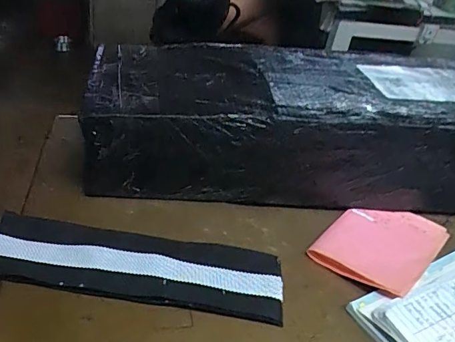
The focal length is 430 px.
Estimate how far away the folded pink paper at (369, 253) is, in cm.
46.6
